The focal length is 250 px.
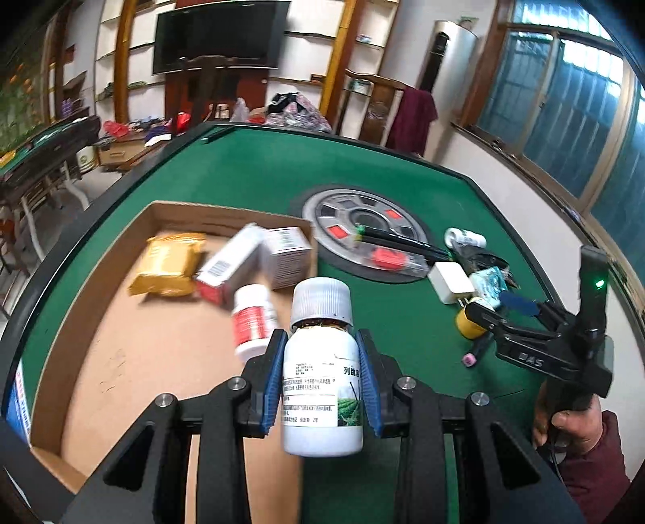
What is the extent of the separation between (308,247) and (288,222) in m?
0.062

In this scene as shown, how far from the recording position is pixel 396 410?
70mm

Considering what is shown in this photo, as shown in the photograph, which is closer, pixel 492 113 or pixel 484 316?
pixel 484 316

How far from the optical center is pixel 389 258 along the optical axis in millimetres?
291

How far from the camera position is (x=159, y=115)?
1.750m

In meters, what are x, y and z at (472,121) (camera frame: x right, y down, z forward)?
(1.248, -1.239, 1.492)

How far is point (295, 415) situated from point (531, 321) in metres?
0.401

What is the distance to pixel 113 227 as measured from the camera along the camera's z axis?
0.248 meters

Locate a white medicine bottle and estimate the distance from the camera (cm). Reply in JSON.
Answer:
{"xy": [322, 387], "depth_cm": 8.8}

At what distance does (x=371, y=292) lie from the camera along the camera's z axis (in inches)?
10.44

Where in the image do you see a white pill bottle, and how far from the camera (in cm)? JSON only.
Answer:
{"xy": [253, 323], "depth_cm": 17.1}

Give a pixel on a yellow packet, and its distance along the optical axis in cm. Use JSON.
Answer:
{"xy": [169, 262], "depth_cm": 19.3}

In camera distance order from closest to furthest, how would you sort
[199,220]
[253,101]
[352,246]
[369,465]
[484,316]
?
[369,465] < [484,316] < [199,220] < [352,246] < [253,101]

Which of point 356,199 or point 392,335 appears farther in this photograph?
point 356,199

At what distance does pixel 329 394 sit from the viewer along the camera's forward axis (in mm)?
87

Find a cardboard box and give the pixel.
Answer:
(80, 306)

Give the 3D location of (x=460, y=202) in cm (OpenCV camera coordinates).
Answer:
(33.9, -16.8, 52.3)

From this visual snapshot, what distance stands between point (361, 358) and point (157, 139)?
2065mm

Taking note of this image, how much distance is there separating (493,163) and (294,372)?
1810 mm

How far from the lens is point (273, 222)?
0.867 ft

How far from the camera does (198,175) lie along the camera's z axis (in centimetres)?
36.8
